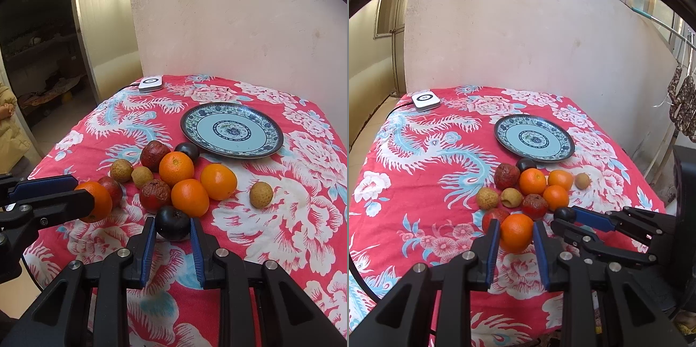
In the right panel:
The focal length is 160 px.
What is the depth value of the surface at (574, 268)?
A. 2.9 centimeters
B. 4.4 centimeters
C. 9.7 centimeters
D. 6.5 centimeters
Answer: D
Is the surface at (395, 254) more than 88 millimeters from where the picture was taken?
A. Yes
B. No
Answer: A
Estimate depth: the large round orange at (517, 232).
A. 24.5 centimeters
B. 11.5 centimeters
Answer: B
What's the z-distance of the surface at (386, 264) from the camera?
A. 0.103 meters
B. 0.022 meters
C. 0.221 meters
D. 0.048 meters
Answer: A
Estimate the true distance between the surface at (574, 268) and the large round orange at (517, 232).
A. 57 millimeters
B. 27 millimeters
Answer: A
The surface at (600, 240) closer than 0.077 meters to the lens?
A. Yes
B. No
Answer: B
